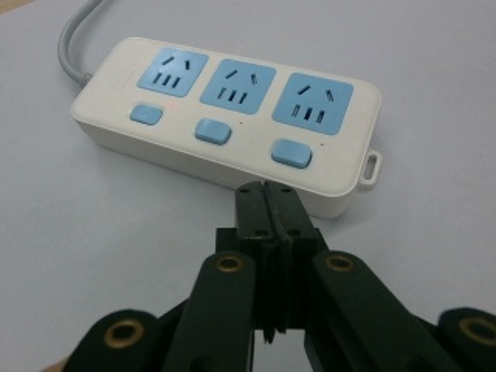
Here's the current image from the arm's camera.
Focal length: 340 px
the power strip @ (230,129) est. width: 0.072 m.
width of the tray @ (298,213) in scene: Tray not visible.
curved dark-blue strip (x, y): No curved dark-blue strip visible.
